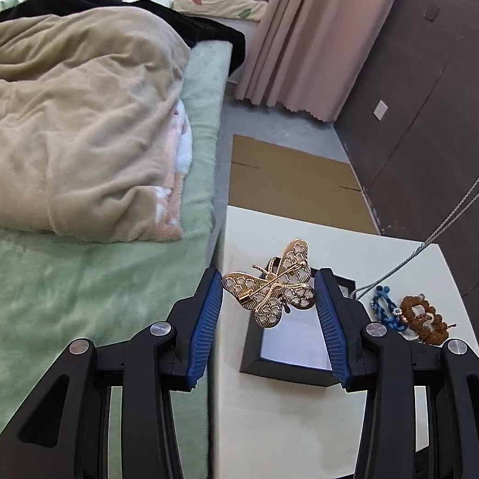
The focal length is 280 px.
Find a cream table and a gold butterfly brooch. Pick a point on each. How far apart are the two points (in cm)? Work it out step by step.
Cream table: pixel (264, 410), depth ~ 22.3 cm
Gold butterfly brooch: pixel (272, 287), depth ~ 11.8 cm
Difference in the image plane ~ 16.8 cm
Depth difference = 22.3 - 11.8 = 10.5 cm
Distance = sqrt(difference in the image plane**2 + depth difference**2) = sqrt(16.8**2 + 10.5**2) = 19.8 cm
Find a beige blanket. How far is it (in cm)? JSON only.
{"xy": [45, 123], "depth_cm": 29.8}
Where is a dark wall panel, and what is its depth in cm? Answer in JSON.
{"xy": [462, 113], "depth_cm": 82.7}
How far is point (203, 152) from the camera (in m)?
0.502
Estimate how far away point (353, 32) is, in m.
1.339
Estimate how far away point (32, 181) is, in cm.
23.3
